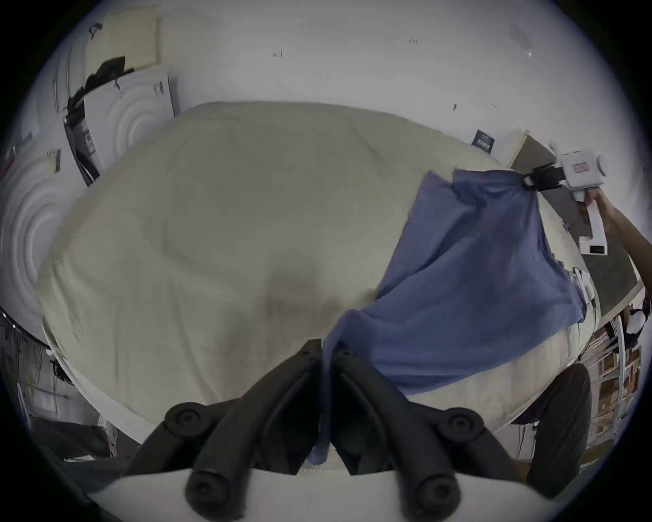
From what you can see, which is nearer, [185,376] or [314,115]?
[185,376]

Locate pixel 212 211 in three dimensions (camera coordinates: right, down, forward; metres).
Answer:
(-0.147, -0.065, 0.217)

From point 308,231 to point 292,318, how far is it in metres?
0.099

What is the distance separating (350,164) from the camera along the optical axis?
1.020ft

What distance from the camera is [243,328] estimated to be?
0.150 m

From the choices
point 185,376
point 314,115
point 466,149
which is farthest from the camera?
point 466,149

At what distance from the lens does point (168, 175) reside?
258 mm

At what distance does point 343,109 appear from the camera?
662mm

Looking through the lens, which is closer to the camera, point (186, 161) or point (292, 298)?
point (292, 298)

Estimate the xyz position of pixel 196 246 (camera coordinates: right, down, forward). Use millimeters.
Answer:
(-147, -17, 187)

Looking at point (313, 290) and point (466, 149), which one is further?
point (466, 149)

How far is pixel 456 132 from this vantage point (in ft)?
2.642

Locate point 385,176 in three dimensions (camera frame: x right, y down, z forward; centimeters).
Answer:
(10.4, -14.9, 30.5)

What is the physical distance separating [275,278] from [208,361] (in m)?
0.099

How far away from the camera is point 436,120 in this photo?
2.548 feet

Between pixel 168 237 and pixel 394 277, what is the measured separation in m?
0.272

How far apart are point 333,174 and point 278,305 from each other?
0.222 m

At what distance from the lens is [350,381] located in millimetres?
70

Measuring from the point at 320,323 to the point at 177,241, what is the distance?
0.629 feet

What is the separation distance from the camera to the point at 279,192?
24.8 cm

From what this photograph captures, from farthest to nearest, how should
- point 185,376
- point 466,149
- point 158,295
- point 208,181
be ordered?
point 466,149 → point 208,181 → point 158,295 → point 185,376

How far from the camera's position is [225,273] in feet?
0.574

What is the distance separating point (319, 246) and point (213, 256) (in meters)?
0.115
